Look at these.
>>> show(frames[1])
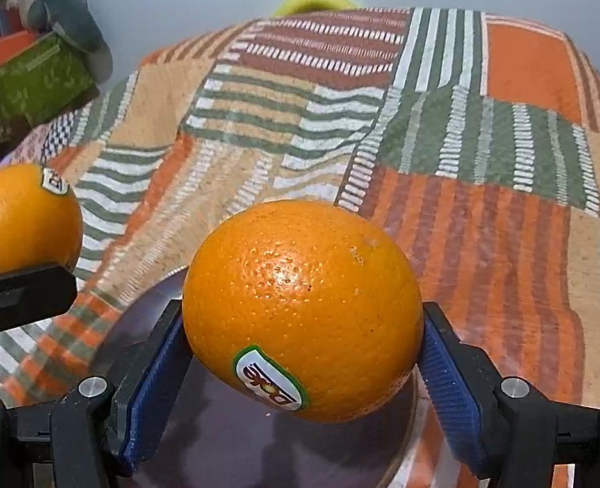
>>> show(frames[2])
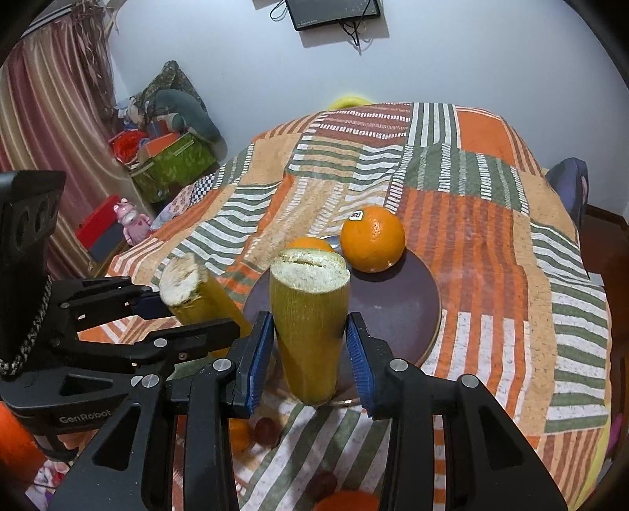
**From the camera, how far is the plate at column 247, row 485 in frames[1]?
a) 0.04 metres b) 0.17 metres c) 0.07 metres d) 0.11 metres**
b

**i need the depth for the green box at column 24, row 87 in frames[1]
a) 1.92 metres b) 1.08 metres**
b

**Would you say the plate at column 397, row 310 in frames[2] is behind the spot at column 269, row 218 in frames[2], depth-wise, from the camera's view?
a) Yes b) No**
b

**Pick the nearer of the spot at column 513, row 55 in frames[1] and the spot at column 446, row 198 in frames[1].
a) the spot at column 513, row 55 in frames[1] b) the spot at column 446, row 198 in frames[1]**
b

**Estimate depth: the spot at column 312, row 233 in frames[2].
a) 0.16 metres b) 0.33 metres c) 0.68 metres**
b

